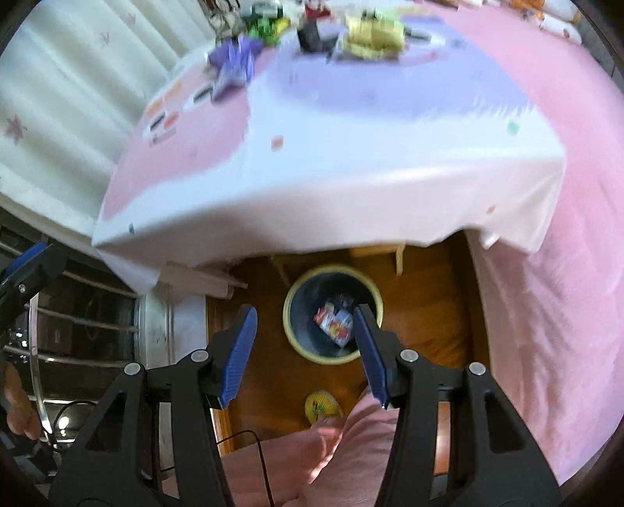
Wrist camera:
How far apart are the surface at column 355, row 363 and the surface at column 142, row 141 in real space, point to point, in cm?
Looks like 81.9cm.
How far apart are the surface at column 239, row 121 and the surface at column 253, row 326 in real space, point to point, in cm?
Looks like 23.8cm.
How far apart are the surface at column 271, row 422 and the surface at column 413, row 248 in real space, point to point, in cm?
Looks like 80.0cm.
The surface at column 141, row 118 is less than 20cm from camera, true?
no
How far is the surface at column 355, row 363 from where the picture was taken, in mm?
Its depth is about 686mm.
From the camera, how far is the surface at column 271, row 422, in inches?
I'd estimate 26.9in.
